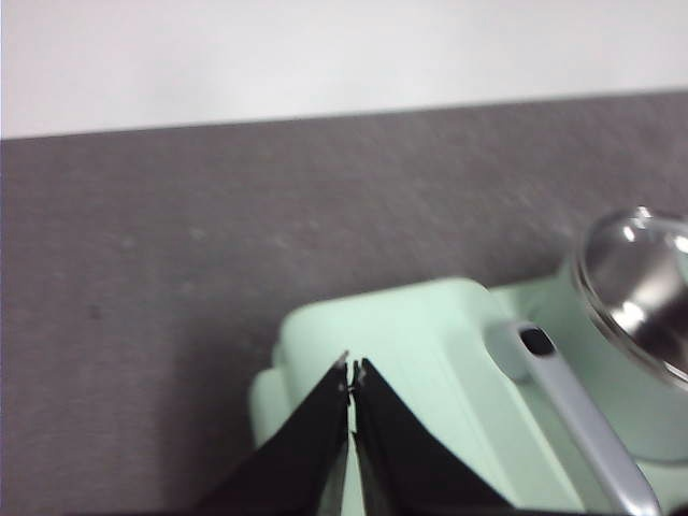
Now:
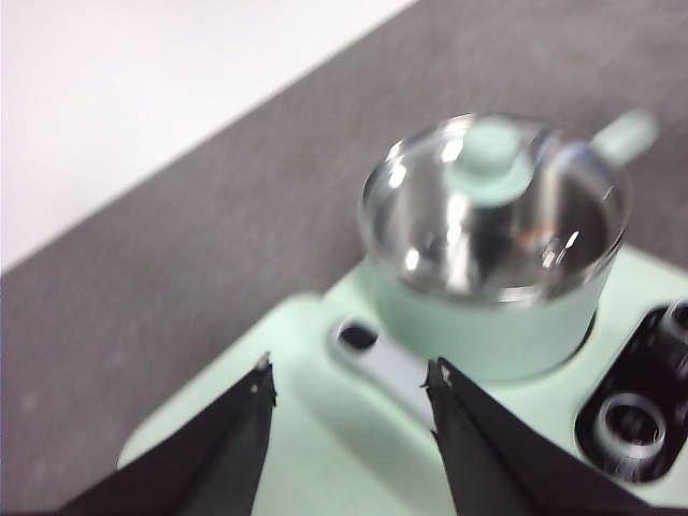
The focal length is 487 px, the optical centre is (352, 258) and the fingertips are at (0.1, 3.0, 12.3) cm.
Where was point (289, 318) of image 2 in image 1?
[456, 293]
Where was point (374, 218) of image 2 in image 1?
[585, 256]
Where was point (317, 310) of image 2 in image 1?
[487, 299]
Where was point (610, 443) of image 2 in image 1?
out of view
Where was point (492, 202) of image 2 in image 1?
out of view
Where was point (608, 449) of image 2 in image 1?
out of view
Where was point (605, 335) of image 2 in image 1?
out of view
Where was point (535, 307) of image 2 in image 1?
out of view
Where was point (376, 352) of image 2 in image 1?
[551, 363]
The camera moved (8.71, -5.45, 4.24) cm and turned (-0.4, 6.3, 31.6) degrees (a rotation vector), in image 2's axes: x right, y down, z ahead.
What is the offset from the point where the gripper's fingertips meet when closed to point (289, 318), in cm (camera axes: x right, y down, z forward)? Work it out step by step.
Same point in image 1: (456, 293)
Lens distortion: small
Corrected for the turn = (456, 293) rotated by (0.4, -6.3, -31.6) degrees = (406, 245)
Parallax in x = 406 − 289 = 117 px
Pixels from centre = 406 − 352 = 54 px
Depth = (focal length × move right − pixels from centre × move ahead) / parallax = (487 × 8.71 − 54 × 4.24) / 117 = (4241.77 − 228.96) / 117 = 4012.81 / 117 = 34.3 cm
Right of the camera = (x − centre x) × depth / focal length = (289 − 352) × 34.3 / 487 = -4.4 cm
Down from the camera = (y − centre y) × depth / focal length = (318 − 258) × 34.3 / 487 = 4.2 cm
Offset = (right, down, depth) − fingertips = (-4.4, 4.2, 34.3) − (0.1, 3.0, 12.3) = (-4.5, 1.2, 22.0) cm
Is that point where the fingertips would close? no
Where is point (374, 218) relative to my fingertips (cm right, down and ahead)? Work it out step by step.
Same point in image 1: (585, 256)
Lens distortion: small
Corrected for the turn = (585, 256) rotated by (0.4, -6.3, -31.6) degrees = (490, 150)
Parallax in x = 490 − 374 = 116 px
Pixels from centre = 490 − 352 = 138 px
Depth = (focal length × move right − pixels from centre × move ahead) / parallax = (487 × 8.71 − 138 × 4.24) / 116 = (4241.77 − 585.12) / 116 = 3656.65 / 116 = 31.5 cm
Right of the camera = (x − centre x) × depth / focal length = (374 − 352) × 31.5 / 487 = 1.4 cm
Down from the camera = (y − centre y) × depth / focal length = (218 − 258) × 31.5 / 487 = -2.6 cm
Offset = (right, down, depth) − fingertips = (1.4, -2.6, 31.5) − (0.1, 3.0, 12.3) = (1.3, -5.6, 19.2) cm
Is that point where the fingertips would close? no
